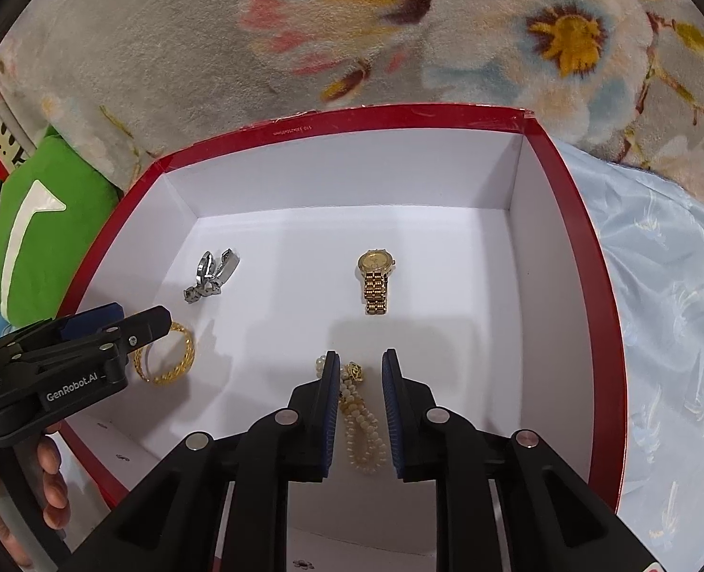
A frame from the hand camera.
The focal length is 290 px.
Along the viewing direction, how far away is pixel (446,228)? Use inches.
Somewhere near 8.2in.
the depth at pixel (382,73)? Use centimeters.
Somewhere near 19.8cm.
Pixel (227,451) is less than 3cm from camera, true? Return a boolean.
False
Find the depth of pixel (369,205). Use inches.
The depth is 9.3in.
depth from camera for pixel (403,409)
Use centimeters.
It's about 8.0cm away.
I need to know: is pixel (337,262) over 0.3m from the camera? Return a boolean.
False
